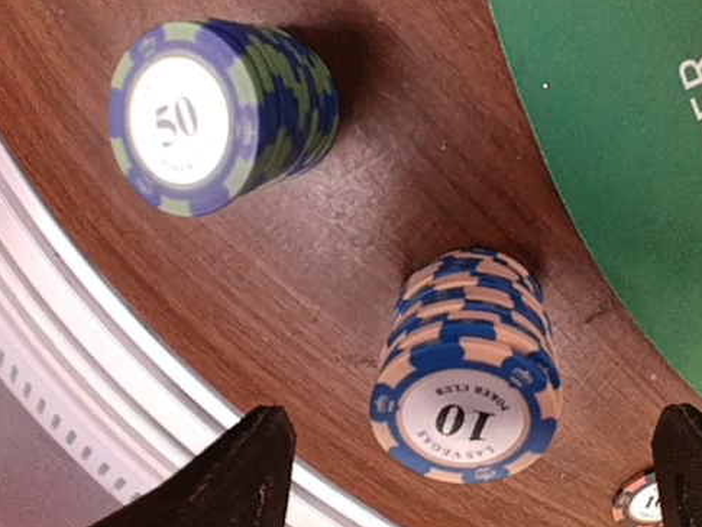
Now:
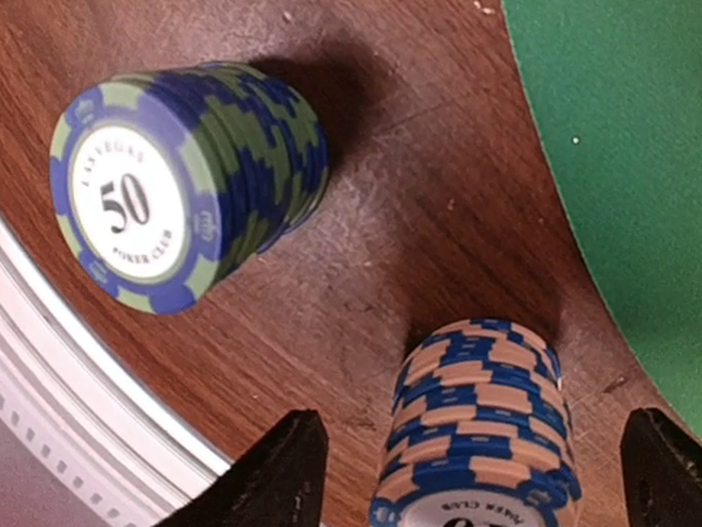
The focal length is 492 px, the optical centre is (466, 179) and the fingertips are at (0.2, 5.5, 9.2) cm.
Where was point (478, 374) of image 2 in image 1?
[466, 279]
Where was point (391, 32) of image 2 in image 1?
[393, 2]
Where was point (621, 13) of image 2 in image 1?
out of view
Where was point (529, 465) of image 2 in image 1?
[511, 345]
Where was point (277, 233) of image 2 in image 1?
[296, 163]
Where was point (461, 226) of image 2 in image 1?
[451, 164]
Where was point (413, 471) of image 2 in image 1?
[410, 353]
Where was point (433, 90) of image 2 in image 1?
[427, 48]
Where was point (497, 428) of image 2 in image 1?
[483, 315]
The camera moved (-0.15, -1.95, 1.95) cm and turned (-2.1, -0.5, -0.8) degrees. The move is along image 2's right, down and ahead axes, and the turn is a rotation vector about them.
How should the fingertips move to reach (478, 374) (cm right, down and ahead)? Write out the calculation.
Match in image 1: (466, 279)
Lens distortion: small
With the camera's turn undone = (466, 279) rotated by (2.1, 0.5, 0.8) degrees = (469, 260)
Parallax in y = 260 - 374 = -114 px
Pixels from centre = 260 - 179 = 81 px
Depth = (focal length * move down - pixels from centre * move ahead) / parallax = (492 * (-1.95) - 81 * 1.95) / (-114) = (-959.4 - 157.95) / (-114) = -1117.35 / (-114) = 9.8 cm
Right of the camera ~ 0.3 cm
Down from the camera ~ 4.1 cm
From the fingertips = (right, down, depth) - fingertips = (0.3, 4.1, 9.8) - (0.2, 5.5, 9.2) = (0.1, -1.4, 0.6) cm
Between the fingers? maybe
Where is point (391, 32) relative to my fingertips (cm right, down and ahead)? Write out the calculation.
Match in image 1: (393, 2)
Lens distortion: too large to triangulate
Depth by eye ~ 10.0 cm
Right of the camera = (x - centre x) * depth / focal length = (391 - 466) * 10.0 / 492 = -1.5 cm
Down from the camera = (y - centre y) * depth / focal length = (32 - 179) * 10.0 / 492 = -3.0 cm
From the fingertips = (right, down, depth) - fingertips = (-1.5, -3.0, 10.0) - (0.2, 5.5, 9.2) = (-1.7, -8.5, 0.8) cm
Between the fingers? no
